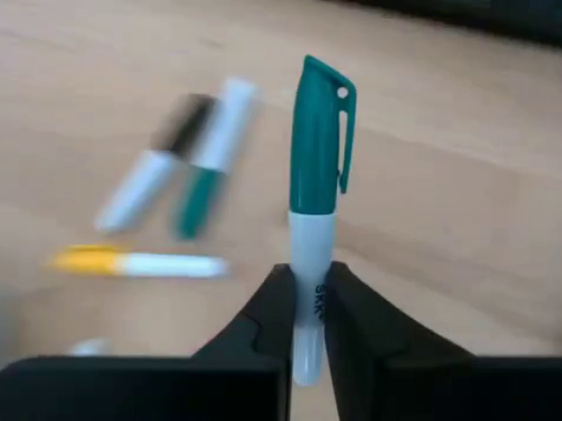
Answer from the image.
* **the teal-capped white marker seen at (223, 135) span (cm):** 9.4
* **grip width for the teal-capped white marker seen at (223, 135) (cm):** 1.9
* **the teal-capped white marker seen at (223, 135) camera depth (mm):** 208
